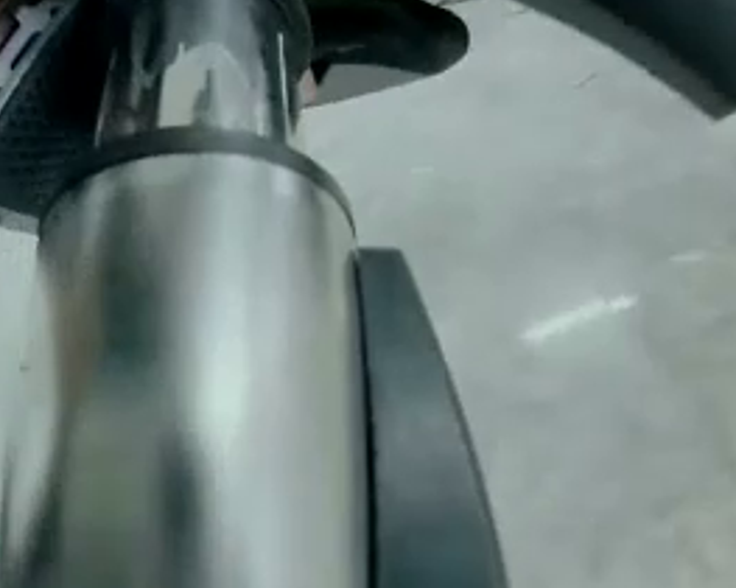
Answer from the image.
[request] delta depth pixel (507, 99) vs the silver wand tube located at (180, 376)?
[reply] 99.6 cm.
[request] How much is the distance from pixel (474, 575) to the silver wand tube located at (180, 376)?
[reply] 11.4 cm.
[request] depth from camera for pixel (407, 581)
[reply] 12.0 cm.
[request] am i right that pixel (474, 575) is further from camera than pixel (418, 107)
Write 1 for yes and 0 for no.
[reply] 0
